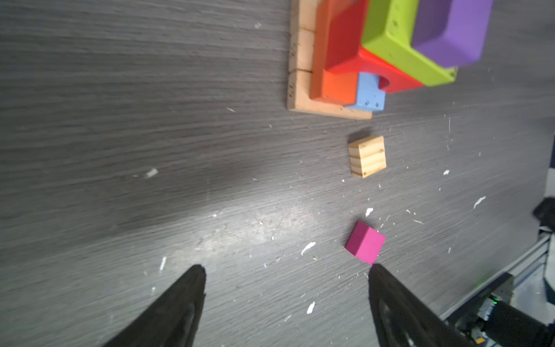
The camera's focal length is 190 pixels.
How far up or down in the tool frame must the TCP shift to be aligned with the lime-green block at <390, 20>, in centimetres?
Up 10.3 centimetres.
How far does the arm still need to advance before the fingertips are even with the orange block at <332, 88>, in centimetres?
Approximately 7.6 centimetres.
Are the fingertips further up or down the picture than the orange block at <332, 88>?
Down.
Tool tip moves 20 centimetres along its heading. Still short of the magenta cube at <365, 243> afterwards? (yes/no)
No.
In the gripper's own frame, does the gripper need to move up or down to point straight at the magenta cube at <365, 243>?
Down.
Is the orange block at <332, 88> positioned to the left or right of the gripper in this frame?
Right.
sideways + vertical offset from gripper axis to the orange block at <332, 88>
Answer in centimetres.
Right 3.5 centimetres / up 7.3 centimetres.
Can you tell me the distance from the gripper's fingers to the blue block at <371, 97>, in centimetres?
Approximately 12.9 centimetres.
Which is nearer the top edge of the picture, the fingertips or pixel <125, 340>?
The fingertips.
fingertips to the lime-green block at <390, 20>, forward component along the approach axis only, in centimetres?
Approximately 4.1 centimetres.
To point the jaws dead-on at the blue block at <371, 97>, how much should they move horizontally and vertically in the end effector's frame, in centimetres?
Right 6.7 centimetres / up 6.6 centimetres.
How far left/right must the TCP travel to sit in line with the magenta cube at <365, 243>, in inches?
Right 3.1 inches.
